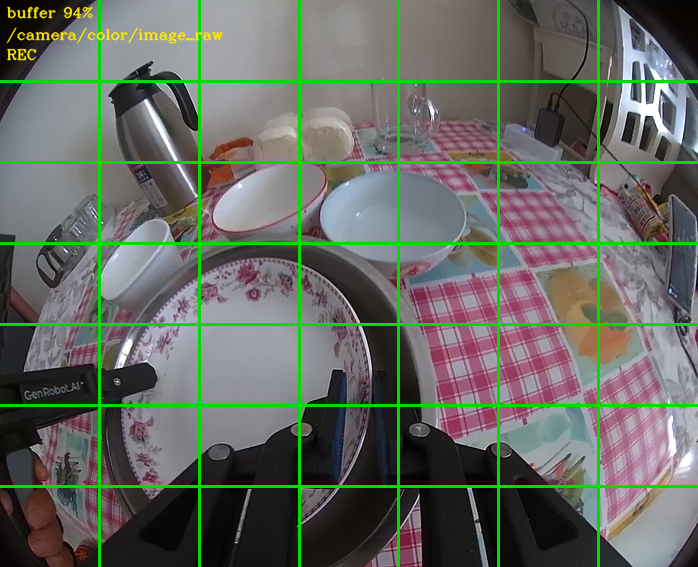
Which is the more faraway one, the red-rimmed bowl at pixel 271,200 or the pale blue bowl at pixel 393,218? I'd go with the red-rimmed bowl.
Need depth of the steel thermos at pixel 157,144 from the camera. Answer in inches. Looks like 10.8in.
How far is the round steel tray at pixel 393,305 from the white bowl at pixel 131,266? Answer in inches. About 12.9in.
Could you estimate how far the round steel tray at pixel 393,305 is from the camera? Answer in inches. Its depth is about 5.5in.
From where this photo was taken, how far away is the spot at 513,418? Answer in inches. Somewhere near 5.9in.
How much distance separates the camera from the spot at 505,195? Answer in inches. It's 10.8in away.
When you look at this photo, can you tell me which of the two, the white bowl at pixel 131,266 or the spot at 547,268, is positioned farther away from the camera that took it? The white bowl at pixel 131,266, it's more distant.
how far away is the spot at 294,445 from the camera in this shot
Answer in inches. About 2.7in from the camera.
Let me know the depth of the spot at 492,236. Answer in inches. That's 9.5in.
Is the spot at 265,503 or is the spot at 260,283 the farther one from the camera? The spot at 260,283 is the more distant one.
